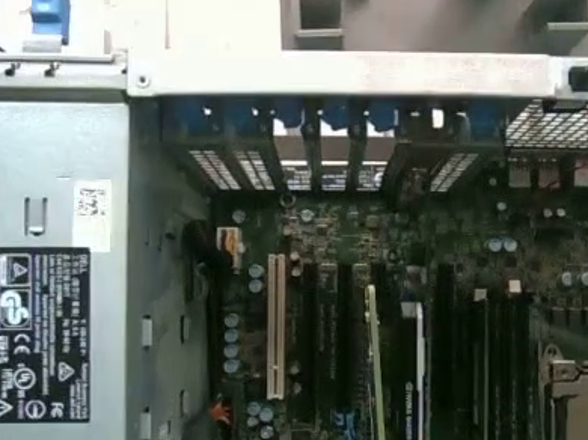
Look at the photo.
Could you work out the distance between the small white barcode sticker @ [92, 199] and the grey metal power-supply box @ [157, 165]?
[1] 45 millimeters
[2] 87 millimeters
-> [1]
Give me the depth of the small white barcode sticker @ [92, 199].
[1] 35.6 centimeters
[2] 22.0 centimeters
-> [2]
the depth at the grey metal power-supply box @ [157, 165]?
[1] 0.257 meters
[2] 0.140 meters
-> [1]
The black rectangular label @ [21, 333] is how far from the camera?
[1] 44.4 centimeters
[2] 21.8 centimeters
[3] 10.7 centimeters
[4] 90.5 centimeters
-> [2]
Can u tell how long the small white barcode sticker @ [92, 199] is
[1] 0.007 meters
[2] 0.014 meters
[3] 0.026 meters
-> [3]
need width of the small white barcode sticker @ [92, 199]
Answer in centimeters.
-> 1.4 centimeters.
